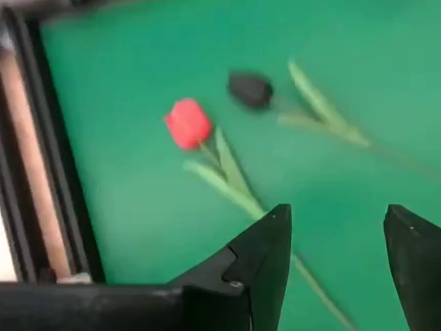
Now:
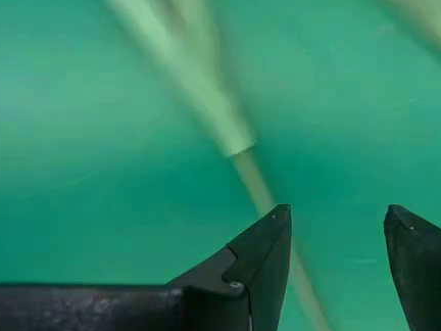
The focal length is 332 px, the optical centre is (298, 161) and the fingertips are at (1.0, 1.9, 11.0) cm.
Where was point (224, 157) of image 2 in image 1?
[248, 217]
